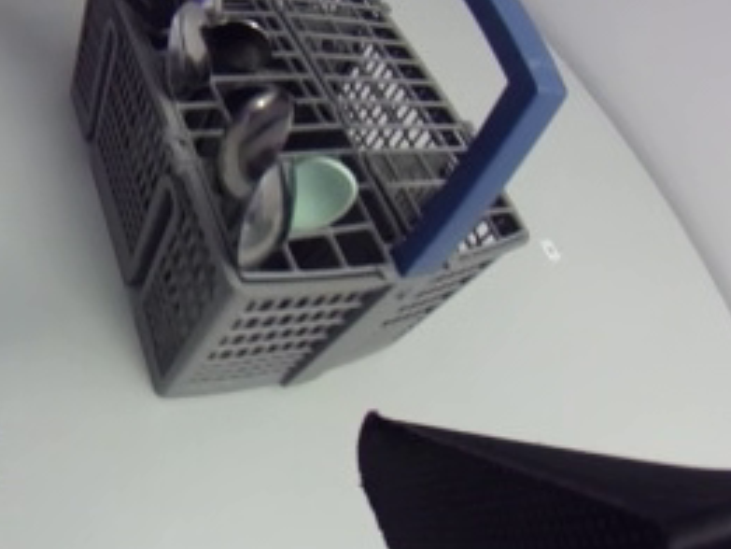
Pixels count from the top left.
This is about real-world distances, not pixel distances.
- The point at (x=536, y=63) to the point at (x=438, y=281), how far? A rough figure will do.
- about 11 cm
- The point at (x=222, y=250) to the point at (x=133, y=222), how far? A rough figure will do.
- about 10 cm
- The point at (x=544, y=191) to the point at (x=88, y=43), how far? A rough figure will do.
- about 38 cm
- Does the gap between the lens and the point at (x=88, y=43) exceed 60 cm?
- no
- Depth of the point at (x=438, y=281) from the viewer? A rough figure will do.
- about 26 cm
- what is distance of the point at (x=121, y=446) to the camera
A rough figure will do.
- about 26 cm
